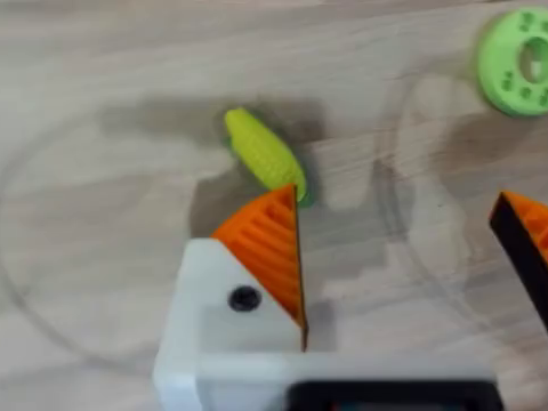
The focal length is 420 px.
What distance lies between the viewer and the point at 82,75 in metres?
0.33

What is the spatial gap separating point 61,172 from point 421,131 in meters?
0.30

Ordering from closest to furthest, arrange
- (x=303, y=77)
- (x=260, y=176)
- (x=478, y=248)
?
(x=260, y=176) < (x=303, y=77) < (x=478, y=248)

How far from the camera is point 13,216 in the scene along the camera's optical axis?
1.053 ft

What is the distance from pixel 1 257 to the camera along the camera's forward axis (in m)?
0.32

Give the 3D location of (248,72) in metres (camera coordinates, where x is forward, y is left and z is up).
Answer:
(0.345, 0.021, 0.110)

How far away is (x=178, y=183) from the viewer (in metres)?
0.34

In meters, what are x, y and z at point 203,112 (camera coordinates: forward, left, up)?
(0.340, 0.056, 0.075)

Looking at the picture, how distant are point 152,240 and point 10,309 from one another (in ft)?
0.37

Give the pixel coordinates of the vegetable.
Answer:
(264,151)

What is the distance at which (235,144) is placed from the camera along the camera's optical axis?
32.3cm

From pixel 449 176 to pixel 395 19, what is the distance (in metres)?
0.15

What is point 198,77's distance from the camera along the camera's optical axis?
0.34 m

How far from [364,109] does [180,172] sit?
0.17 m

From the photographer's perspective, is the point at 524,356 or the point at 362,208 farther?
the point at 524,356

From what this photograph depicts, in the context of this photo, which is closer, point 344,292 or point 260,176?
point 260,176

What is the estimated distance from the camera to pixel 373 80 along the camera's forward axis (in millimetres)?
361

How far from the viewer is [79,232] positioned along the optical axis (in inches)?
12.87
